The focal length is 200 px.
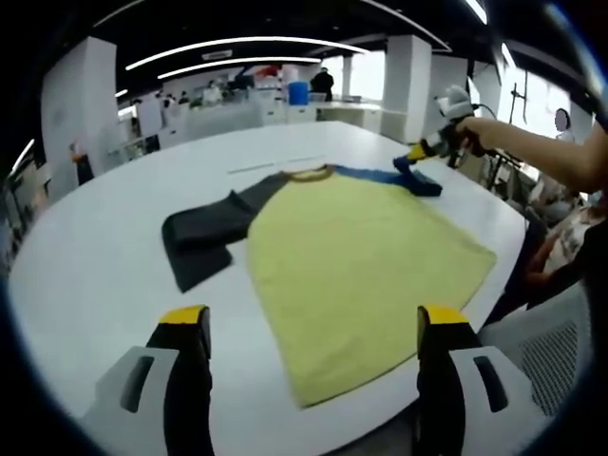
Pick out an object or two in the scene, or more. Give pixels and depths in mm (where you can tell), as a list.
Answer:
- yellow T-shirt (361, 256): 264 mm
- white table (95, 256)
- dark grey sleeve (199, 237): 262 mm
- seated person (571, 228)
- blue sleeve (404, 179): 432 mm
- brown collar (309, 174): 460 mm

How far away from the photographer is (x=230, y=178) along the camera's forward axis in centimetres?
46.6

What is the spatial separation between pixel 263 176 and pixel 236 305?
0.341 meters

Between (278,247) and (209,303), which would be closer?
(209,303)

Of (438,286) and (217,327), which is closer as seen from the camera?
(217,327)

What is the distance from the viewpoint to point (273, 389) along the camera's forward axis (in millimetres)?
132

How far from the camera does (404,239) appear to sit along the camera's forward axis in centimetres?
29.1

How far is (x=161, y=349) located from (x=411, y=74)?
472.8cm

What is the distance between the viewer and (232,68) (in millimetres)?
4479

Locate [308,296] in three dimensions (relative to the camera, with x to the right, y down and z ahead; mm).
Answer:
(-5, 81, 215)

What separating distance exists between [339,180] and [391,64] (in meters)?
4.753

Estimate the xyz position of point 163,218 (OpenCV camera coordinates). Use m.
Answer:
(-0.299, -0.010, 0.327)

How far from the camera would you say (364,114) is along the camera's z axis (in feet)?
8.721

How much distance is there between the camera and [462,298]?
20.0cm

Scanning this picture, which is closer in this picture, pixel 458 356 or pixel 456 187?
pixel 458 356

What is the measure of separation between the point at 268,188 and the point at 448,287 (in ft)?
1.205

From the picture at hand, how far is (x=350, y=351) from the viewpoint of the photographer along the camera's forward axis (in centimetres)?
16.3

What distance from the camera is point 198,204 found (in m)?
0.367
